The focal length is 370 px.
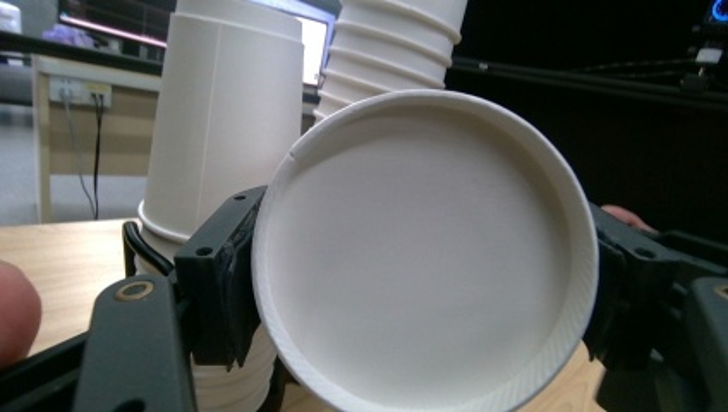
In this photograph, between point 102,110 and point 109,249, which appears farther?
point 102,110

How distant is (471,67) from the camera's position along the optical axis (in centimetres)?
127.9

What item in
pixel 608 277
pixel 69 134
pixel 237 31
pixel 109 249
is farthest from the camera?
pixel 69 134

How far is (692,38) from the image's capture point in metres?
0.941

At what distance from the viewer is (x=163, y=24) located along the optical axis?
1680 mm

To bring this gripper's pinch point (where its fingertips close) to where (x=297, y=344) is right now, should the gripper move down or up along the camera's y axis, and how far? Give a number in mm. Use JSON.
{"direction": "down", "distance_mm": 23}

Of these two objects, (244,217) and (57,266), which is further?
(57,266)

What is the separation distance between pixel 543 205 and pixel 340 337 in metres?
0.052

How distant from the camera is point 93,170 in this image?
4.560ft

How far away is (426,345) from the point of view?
0.080 m

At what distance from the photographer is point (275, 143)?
18.4cm

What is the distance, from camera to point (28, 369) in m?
0.061

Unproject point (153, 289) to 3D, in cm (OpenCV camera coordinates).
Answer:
(-3.8, 1.6, 6.8)

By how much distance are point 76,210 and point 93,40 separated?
2.438 ft

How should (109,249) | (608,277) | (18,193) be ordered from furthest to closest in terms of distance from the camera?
(18,193)
(109,249)
(608,277)

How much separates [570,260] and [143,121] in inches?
66.27

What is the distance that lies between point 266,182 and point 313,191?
0.110 meters

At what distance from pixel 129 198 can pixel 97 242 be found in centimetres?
195.2

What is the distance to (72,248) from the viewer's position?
1.260 ft

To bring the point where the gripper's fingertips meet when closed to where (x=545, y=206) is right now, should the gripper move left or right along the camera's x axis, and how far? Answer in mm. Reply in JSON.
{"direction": "right", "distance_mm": 28}

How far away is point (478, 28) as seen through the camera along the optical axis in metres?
1.307

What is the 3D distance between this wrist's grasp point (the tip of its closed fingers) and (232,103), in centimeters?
10.2

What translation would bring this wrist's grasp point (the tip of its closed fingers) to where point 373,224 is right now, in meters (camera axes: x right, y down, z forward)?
(-0.008, -0.003, -0.032)

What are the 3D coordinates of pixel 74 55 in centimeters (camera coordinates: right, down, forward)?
(-74.0, -38.5, 94.9)

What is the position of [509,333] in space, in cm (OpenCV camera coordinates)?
(3.1, 2.8, 7.9)

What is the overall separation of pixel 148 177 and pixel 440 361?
17.0 centimetres

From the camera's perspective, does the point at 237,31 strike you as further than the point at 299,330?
Yes
